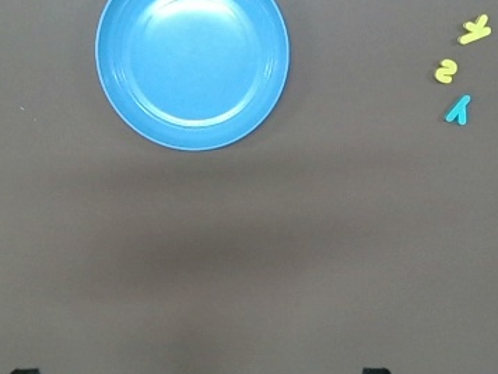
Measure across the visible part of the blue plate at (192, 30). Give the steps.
Actual size ≈ 19.8 cm
Edge pixels: (95, 52), (288, 52)
Size in pixels = 288 − 95 = 193 px
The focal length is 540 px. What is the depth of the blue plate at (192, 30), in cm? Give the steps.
Depth = focal length × actual size / size in pixels = 540 × 19.8 / 193 = 55.4 cm
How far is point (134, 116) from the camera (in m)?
0.58
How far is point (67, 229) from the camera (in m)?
0.63
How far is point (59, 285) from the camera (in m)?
0.64
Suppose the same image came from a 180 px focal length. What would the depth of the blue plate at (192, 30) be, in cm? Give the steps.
Depth = focal length × actual size / size in pixels = 180 × 19.8 / 193 = 18.5 cm
